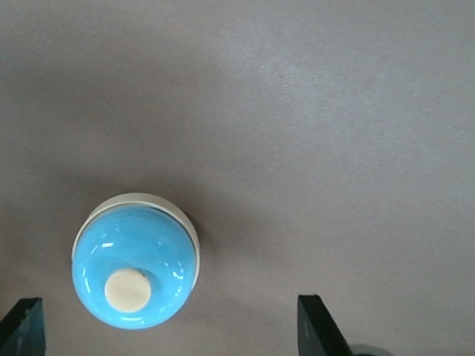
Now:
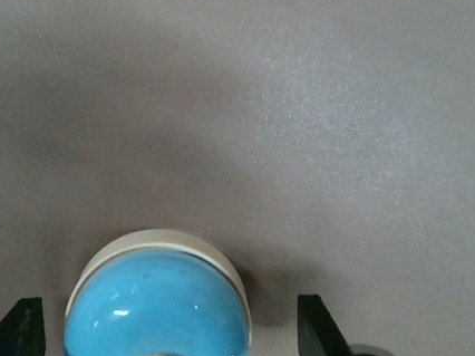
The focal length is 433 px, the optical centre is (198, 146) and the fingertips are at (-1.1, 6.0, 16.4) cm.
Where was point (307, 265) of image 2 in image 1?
[251, 211]
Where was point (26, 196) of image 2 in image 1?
[44, 170]
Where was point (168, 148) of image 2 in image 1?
[151, 126]
